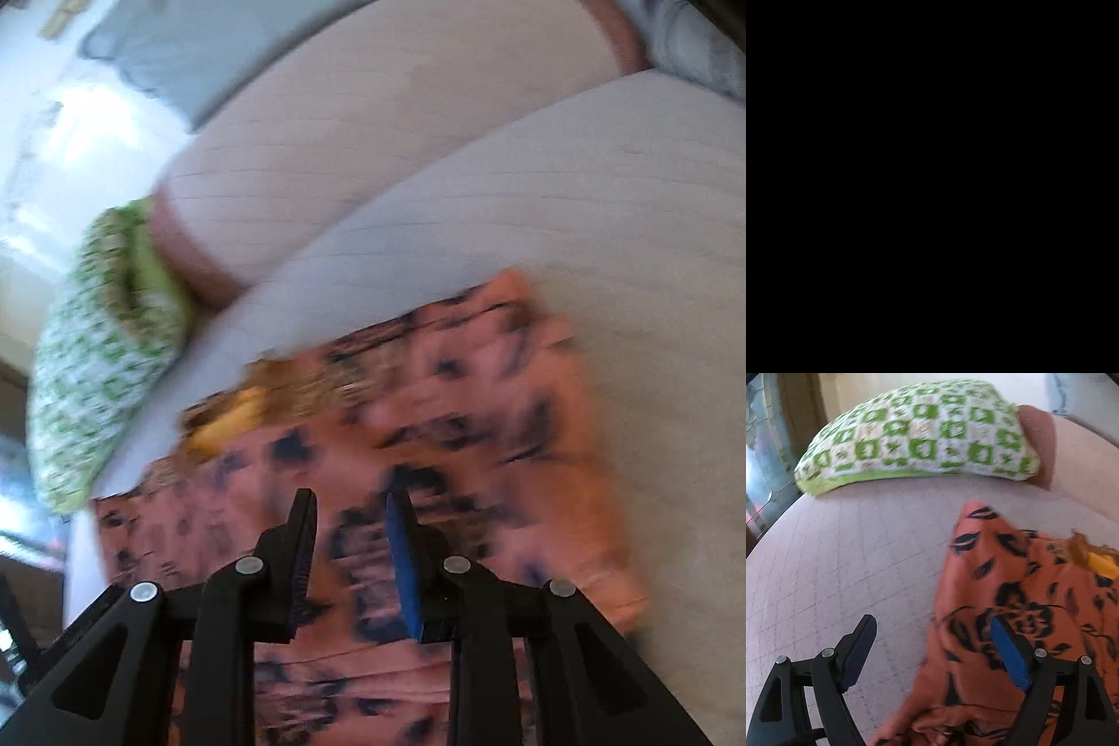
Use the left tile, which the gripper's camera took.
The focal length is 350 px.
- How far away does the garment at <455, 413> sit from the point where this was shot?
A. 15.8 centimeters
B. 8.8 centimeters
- A
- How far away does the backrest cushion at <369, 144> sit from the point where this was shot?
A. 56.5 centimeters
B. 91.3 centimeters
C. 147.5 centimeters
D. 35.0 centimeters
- D
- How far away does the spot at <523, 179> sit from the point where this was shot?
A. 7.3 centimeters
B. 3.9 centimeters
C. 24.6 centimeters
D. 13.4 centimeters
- C
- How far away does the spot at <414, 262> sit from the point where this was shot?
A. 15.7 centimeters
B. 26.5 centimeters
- B
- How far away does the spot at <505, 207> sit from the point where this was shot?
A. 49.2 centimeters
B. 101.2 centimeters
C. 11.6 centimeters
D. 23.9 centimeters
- D
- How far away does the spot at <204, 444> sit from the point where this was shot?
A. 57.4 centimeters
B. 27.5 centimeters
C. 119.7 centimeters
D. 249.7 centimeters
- B
